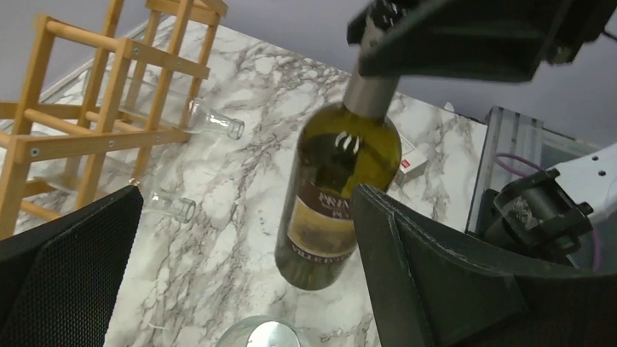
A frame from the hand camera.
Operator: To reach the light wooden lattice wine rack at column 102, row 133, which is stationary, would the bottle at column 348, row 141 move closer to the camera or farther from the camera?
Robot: Farther.
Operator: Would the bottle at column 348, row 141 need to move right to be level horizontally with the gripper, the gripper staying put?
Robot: No.
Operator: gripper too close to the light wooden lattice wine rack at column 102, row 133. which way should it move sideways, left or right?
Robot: Right.
